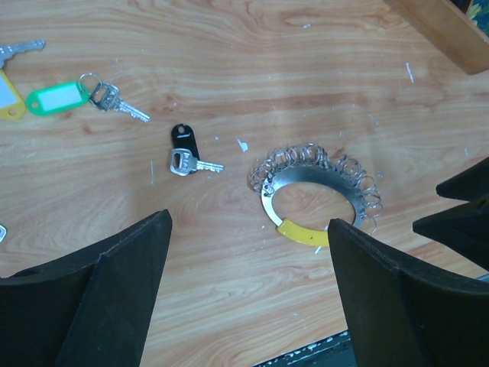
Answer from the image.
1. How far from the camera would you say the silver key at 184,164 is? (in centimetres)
28.2 centimetres
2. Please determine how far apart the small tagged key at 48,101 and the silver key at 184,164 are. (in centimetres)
12.4 centimetres
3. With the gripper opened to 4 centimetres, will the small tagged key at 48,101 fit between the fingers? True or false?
True
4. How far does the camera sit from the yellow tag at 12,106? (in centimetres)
24.1 centimetres
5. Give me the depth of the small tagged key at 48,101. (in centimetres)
24.9 centimetres
